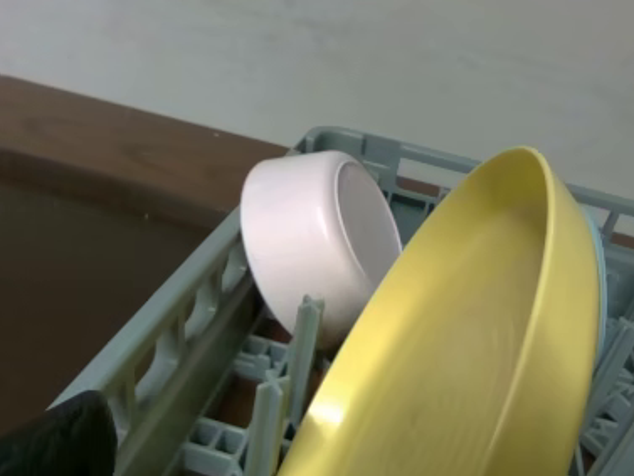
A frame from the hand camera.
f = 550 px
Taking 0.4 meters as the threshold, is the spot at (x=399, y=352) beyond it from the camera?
no

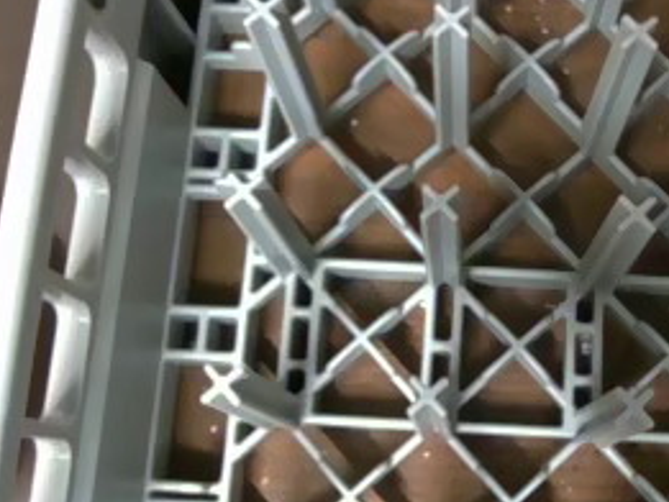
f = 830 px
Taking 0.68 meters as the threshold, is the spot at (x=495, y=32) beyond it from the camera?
no

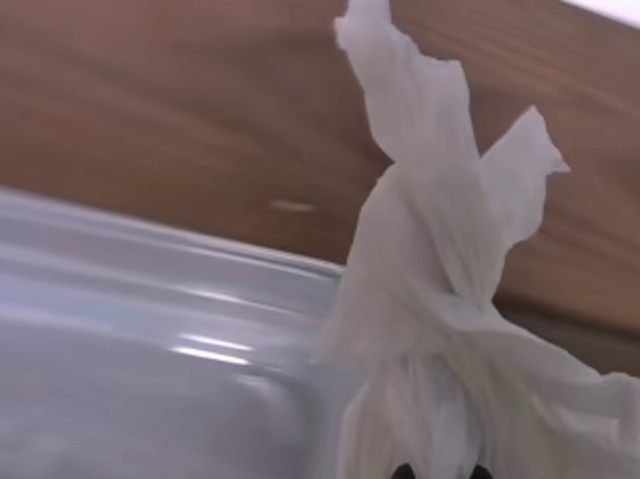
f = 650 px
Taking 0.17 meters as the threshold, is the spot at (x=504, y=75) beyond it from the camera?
yes

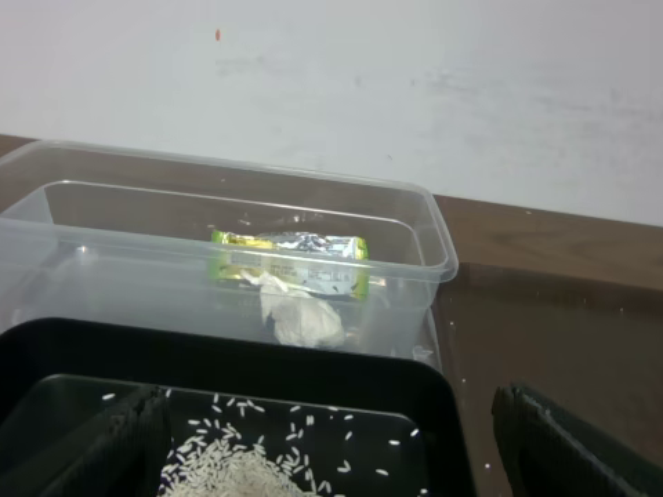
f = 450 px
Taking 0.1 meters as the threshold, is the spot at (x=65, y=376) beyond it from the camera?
yes

